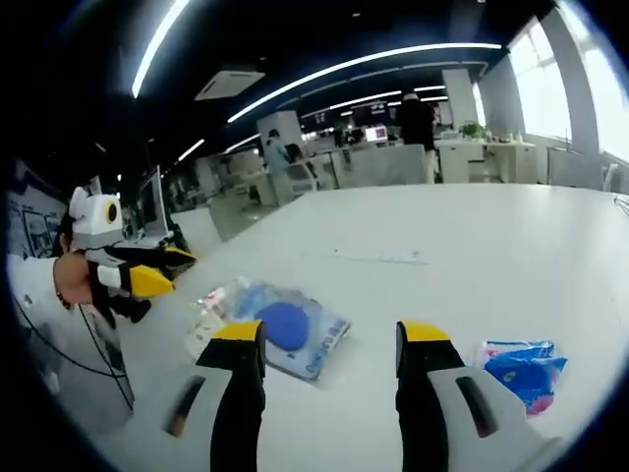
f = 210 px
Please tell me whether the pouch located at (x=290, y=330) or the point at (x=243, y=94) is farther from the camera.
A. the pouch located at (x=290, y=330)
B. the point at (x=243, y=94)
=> B
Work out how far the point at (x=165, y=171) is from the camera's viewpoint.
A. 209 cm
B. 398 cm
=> B
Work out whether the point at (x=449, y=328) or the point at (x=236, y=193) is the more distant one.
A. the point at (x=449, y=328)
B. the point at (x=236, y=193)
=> B
